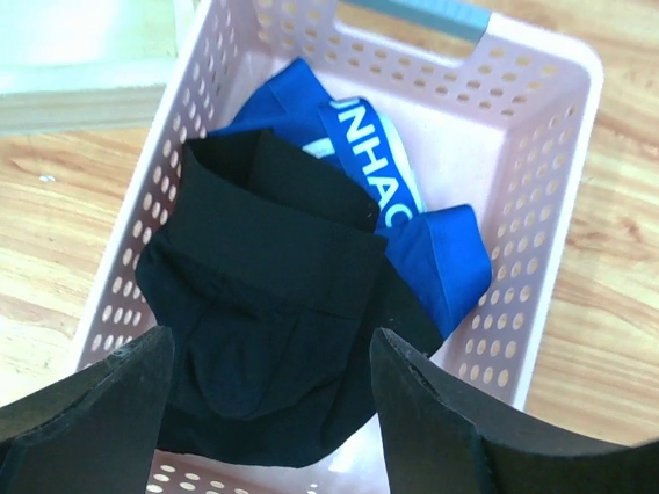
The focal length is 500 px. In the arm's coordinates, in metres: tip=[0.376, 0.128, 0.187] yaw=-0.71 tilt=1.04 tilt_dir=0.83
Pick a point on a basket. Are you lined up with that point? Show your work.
Basket: at (492, 113)
Where the gripper would land, going straight down: (271, 347)
Offset right in the image: about 0.140 m
Offset up in the image: about 0.151 m
Image right, in the arm's axes = (cos(yaw), sin(yaw)) = (cos(-0.71), sin(-0.71)) = (0.758, -0.652)
Image up, in the arm's axes = (-sin(yaw), cos(yaw)) = (0.652, 0.758)
Move = offset right * image right + offset up * image up = 0.140 * (0.758, -0.652) + 0.151 * (0.652, 0.758) = (0.205, 0.023) m
Target = tip + move = (0.376, 0.128) + (0.205, 0.023) = (0.581, 0.151) m
Length of the move = sqrt(0.205^2 + 0.023^2) = 0.206 m
Lined up (within 0.02 m)? 0.206 >= 0.02, so no
